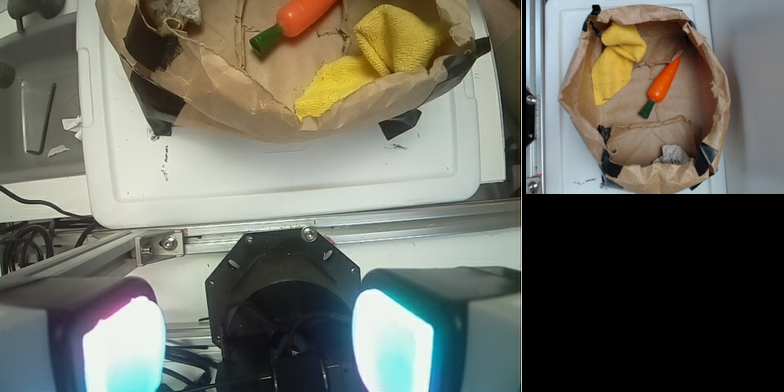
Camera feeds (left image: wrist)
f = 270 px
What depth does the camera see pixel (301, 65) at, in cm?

28.2cm.

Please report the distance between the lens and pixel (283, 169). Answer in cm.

28.9cm.

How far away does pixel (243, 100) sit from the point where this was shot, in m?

0.156m.

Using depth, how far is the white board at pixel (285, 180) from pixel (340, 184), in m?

0.059m.

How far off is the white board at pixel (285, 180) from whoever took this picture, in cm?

28.8cm.

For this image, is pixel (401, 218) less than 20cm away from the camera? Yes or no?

No.

